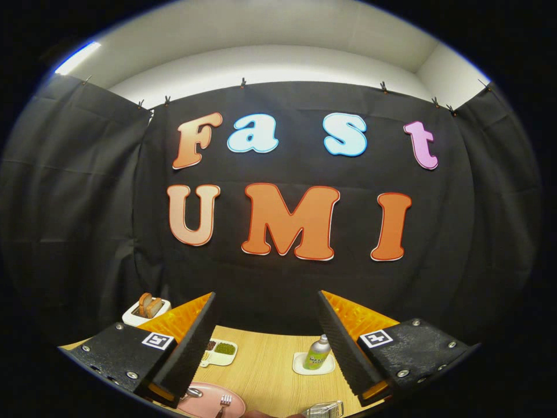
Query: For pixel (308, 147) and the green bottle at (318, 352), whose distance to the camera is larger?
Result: My answer is pixel (308, 147).
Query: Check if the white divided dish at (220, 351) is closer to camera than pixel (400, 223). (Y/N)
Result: Y.
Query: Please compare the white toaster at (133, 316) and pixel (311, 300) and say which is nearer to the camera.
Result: The white toaster at (133, 316) is nearer.
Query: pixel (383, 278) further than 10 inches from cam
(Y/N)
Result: Y.
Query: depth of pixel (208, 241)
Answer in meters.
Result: 0.766 meters, roughly.
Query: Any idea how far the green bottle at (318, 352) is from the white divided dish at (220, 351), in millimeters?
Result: Estimated: 338 millimeters.
